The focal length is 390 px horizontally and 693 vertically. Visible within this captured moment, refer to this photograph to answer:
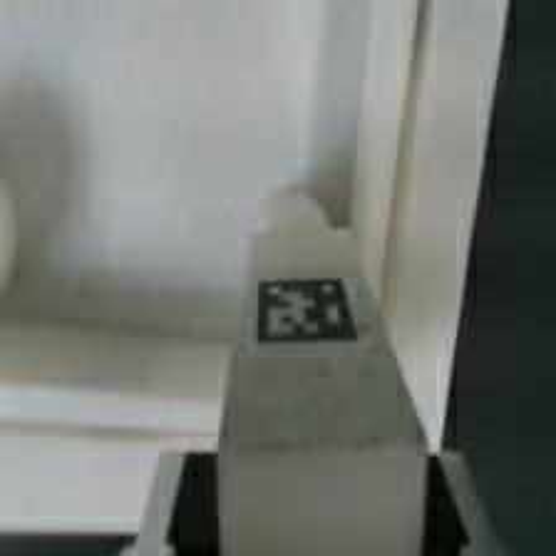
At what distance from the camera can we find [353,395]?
0.223ft

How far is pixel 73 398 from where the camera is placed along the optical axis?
12.1 centimetres

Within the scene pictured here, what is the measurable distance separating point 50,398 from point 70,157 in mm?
45

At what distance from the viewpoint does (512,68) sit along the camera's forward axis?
134 mm

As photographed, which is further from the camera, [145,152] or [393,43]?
[145,152]

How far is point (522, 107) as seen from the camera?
0.137 meters

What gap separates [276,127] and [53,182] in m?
0.077

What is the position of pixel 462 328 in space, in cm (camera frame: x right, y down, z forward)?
(7.0, 1.2, 15.3)

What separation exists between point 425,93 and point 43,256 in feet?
0.425

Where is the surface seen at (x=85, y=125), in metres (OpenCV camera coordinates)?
(-0.065, -0.028, 0.131)

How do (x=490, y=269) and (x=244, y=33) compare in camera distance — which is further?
(x=490, y=269)

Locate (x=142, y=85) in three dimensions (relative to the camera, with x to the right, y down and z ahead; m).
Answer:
(-0.046, -0.035, 0.130)

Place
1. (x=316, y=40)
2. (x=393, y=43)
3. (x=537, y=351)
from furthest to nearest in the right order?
(x=537, y=351)
(x=316, y=40)
(x=393, y=43)

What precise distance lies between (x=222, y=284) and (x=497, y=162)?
10.2 cm

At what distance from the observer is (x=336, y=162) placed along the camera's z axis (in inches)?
5.40

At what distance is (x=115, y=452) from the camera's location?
0.125 m

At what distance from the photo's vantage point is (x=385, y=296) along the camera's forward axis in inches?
4.70

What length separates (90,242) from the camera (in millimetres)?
139

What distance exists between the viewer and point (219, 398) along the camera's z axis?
0.124 m

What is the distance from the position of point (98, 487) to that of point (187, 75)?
0.081m

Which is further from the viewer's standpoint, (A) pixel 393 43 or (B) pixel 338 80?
(B) pixel 338 80

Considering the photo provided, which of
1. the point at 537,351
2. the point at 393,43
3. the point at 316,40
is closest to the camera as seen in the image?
the point at 393,43

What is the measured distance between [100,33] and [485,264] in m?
0.142
